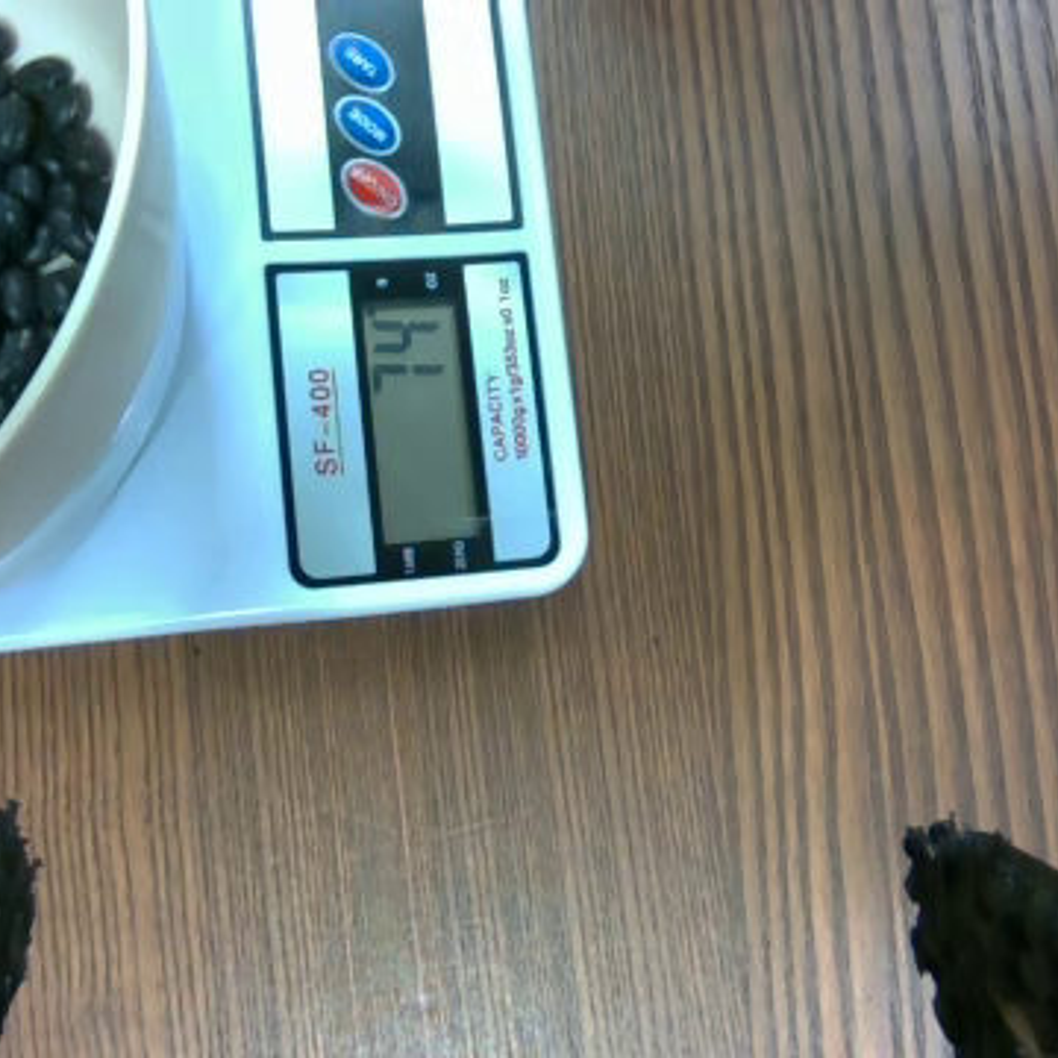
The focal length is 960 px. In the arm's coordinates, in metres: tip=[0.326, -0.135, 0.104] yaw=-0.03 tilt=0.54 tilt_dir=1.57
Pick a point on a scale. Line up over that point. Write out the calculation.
Scale: at (339, 480)
Spot straight below the gripper: (501, 724)
Error right in the image ≈ -0.034 m
Error up in the image ≈ 0.052 m
Image right, in the arm's axes = (cos(yaw), sin(yaw)) = (cos(-0.03), sin(-0.03)) = (1.000, -0.030)
Image up, in the arm's axes = (-sin(yaw), cos(yaw)) = (0.030, 1.000)
Move = error right · image right + error up · image up = -0.034 · (1.000, -0.030) + 0.052 · (0.030, 1.000) = (-0.032, 0.053) m
New position = tip + move = (0.326, -0.135) + (-0.032, 0.053) = (0.294, -0.082) m
Distance to move = √((-0.032)² + 0.053²) = 0.062 m
Lined up before the move (within 0.02 m)? 0.062 ≥ 0.02, so no
